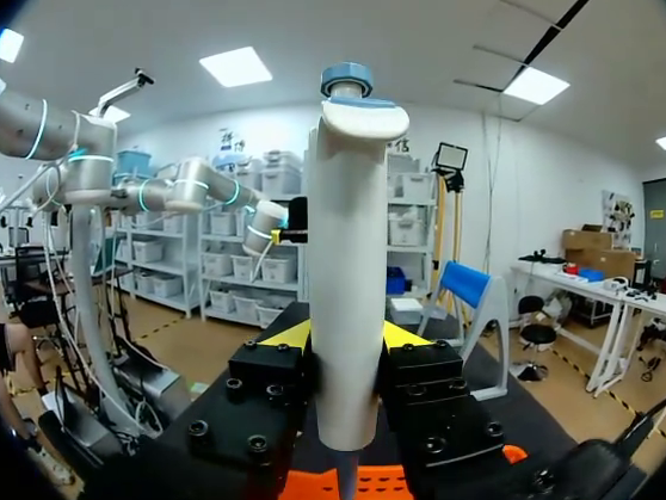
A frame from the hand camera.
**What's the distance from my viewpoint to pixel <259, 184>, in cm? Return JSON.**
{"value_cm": 236.0}

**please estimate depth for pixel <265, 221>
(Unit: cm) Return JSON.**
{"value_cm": 72.2}

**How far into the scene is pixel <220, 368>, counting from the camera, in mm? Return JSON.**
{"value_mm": 1662}

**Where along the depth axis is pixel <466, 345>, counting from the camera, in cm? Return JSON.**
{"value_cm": 38.8}

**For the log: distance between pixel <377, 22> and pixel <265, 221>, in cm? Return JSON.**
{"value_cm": 173.8}

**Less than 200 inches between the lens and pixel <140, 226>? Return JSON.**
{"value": true}

